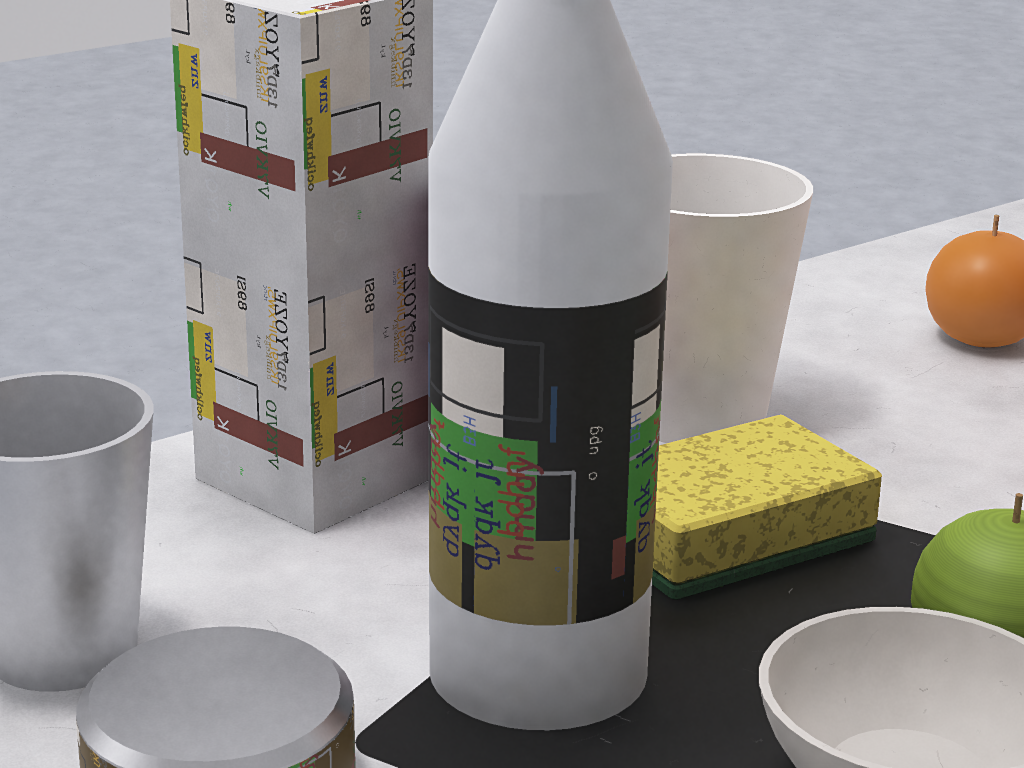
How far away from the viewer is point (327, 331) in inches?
29.62

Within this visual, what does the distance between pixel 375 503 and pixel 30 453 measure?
0.518 ft

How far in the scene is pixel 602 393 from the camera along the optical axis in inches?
24.03

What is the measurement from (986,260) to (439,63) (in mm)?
4373

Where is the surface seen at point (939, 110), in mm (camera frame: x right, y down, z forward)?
(1054, -674, 4872)

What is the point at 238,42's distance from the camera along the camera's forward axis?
0.72 meters

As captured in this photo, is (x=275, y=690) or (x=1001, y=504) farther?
(x=1001, y=504)

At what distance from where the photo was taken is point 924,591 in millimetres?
672

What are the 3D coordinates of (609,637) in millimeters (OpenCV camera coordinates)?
(32, 83, 649)

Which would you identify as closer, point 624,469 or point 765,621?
point 624,469

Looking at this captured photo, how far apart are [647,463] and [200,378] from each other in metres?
0.24

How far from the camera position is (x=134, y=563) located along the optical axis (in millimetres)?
671

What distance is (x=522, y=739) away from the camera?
25.57 inches

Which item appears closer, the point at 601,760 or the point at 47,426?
the point at 601,760

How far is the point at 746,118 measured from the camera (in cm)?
477.9

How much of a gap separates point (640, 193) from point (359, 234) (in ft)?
0.61

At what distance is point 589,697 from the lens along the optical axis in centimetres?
65.4
